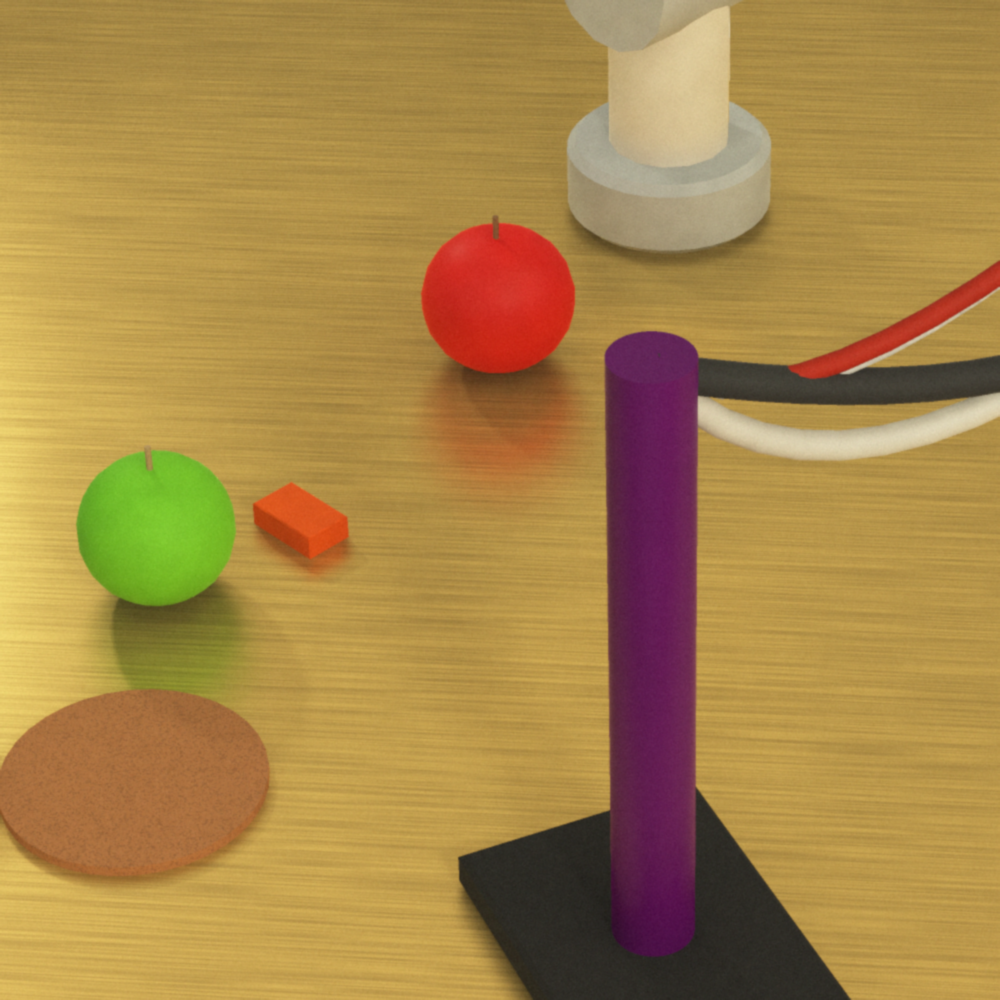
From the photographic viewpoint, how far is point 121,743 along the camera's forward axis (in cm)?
126.8

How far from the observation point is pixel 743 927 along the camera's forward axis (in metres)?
1.166

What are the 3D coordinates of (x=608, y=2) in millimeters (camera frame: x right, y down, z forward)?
(46, -210, 1476)

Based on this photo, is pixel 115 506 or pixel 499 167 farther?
pixel 499 167

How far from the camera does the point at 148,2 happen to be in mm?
1733

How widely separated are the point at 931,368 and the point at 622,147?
47.3cm

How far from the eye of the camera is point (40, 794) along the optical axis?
1247 millimetres

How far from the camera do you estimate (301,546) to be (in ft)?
4.464

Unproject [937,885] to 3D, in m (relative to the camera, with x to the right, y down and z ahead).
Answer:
(0.151, 0.133, 1.201)

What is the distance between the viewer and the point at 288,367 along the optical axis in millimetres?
1469

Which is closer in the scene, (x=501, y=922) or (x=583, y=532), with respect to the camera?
(x=501, y=922)

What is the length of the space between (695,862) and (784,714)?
10.3cm

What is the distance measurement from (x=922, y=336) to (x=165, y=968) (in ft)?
1.111

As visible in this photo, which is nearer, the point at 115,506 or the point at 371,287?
the point at 115,506

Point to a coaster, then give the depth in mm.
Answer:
(133,782), 1251 mm

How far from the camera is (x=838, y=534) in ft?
4.476

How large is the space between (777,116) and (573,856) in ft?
1.754

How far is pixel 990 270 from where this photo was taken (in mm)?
1065
